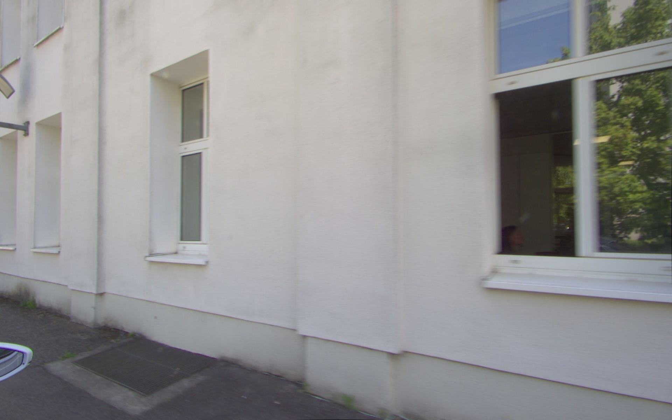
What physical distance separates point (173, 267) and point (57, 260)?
3.25 metres

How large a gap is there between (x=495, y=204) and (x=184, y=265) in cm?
327

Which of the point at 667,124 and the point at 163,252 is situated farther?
the point at 667,124

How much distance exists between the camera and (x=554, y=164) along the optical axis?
641cm

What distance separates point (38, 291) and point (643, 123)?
35.8 feet

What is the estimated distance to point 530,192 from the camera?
247 inches

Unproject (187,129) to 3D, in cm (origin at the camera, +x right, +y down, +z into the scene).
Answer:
(-210, -118, 486)

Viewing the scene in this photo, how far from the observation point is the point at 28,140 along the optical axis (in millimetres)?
6589

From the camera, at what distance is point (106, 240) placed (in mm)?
4928

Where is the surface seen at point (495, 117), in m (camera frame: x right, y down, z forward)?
(1.24, -0.74, 2.67)

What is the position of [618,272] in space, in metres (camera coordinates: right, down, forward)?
(1.83, 0.35, 2.23)

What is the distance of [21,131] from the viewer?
22.2 ft

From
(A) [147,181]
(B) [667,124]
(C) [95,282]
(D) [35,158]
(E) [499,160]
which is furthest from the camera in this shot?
(D) [35,158]

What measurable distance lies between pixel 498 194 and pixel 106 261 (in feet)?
16.9

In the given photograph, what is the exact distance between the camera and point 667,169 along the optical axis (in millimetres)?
5613

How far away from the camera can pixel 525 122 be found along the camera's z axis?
5.80m

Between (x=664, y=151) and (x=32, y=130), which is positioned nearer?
(x=664, y=151)

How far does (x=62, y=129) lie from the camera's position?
6.71m

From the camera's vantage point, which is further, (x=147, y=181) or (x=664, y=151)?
(x=664, y=151)

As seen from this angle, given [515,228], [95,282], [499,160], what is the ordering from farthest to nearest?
[95,282]
[515,228]
[499,160]

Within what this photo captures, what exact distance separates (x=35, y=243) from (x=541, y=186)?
929 centimetres

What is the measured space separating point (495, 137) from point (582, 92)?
0.59 m

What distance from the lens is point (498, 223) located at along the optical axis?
8.68 feet
